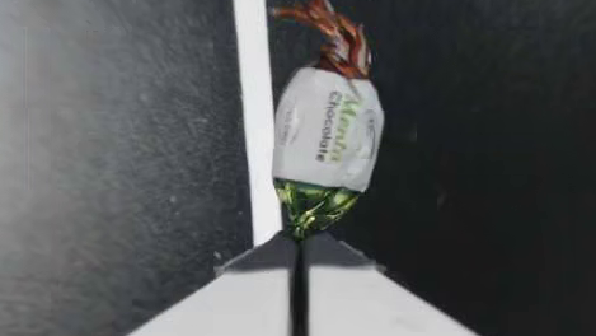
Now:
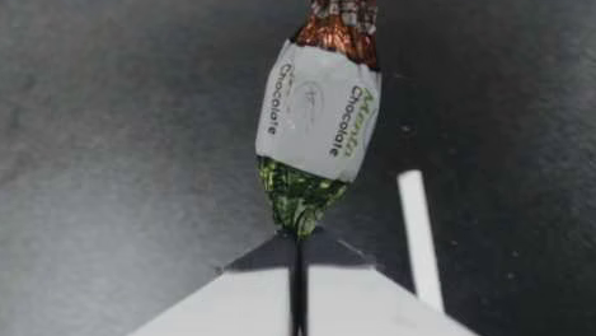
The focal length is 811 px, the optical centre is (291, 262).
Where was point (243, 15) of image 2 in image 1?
out of view
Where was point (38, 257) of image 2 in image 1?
out of view
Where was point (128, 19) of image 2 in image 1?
out of view
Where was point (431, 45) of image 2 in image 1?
out of view
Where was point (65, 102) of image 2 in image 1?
out of view
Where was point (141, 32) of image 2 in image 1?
out of view
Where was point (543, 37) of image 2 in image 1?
out of view
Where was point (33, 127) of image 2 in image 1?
out of view
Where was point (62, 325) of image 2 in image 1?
out of view
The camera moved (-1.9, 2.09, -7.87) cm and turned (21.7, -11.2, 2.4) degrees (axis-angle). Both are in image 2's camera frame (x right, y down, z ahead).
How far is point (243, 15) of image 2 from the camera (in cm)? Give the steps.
In image 1: out of view, so can't triangulate
Estimated depth ≈ 38.7 cm
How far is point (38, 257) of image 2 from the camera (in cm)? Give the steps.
In image 1: out of view, so can't triangulate
Estimated depth ≈ 37.7 cm
